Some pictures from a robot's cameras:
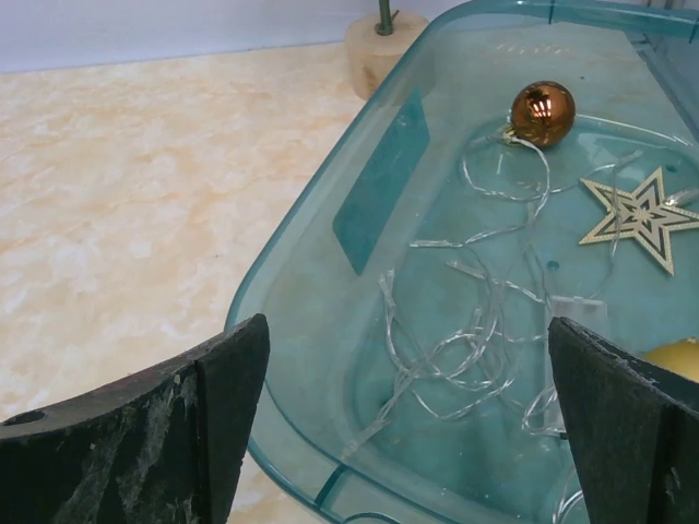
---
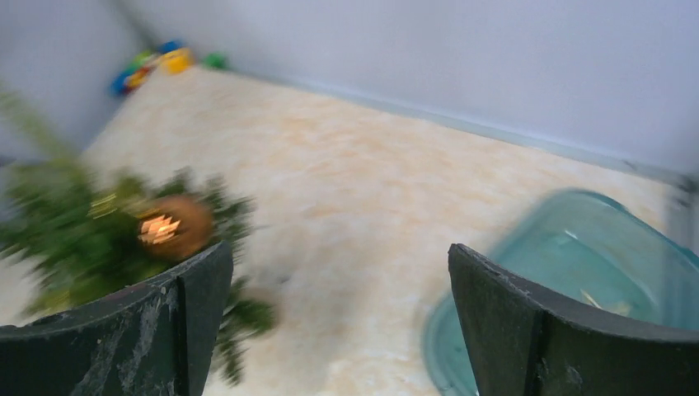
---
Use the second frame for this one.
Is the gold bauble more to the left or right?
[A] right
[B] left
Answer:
B
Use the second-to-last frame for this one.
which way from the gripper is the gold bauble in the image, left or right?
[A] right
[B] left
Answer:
A
